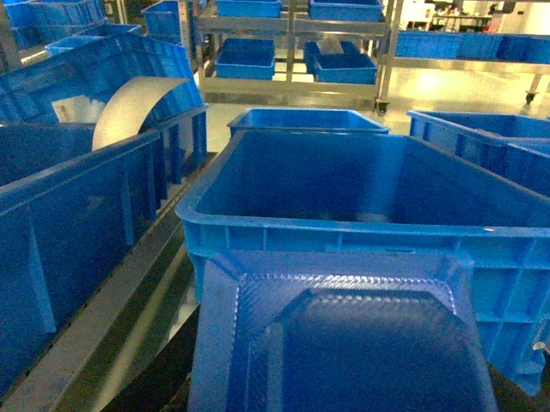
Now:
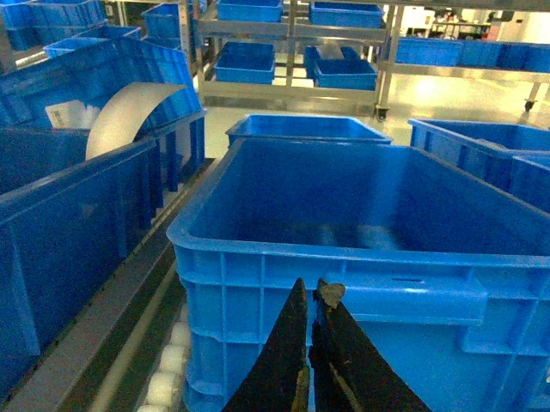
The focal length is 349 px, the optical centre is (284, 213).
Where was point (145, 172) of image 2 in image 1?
[150, 164]
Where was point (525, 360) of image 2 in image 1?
[512, 327]
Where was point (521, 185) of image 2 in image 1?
[516, 171]
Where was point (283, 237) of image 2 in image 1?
hidden
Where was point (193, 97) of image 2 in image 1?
[195, 92]
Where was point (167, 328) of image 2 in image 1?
[174, 310]
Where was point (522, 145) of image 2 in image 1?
[518, 133]
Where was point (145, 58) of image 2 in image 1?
[148, 53]
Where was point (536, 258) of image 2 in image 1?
[520, 229]
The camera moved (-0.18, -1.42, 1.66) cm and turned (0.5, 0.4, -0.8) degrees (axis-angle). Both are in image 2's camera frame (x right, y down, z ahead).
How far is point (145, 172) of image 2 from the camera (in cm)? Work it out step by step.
Same point in image 1: (150, 164)
Lens distortion: small
Without the rotation = (150, 164) rotated by (-0.5, -0.4, 0.8) degrees = (148, 165)
Disparity in y = 165 - 172 = -7 px, too small to triangulate
Estimated depth ≈ 56.3 cm
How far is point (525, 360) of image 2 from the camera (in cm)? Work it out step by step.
Same point in image 1: (512, 327)
Lens distortion: small
Without the rotation = (512, 327) rotated by (-0.5, -0.4, 0.8) degrees = (508, 333)
Disparity in y = 333 - 360 = -27 px
Pixels from centre = 333 - 213 = 120 px
Depth = (focal length * move down - pixels from centre * move ahead) / disparity = (349 * (-1.42) - 120 * 1.66) / (-27) = (-495.58 - 199.2) / (-27) = -694.78 / (-27) = 25.7 cm
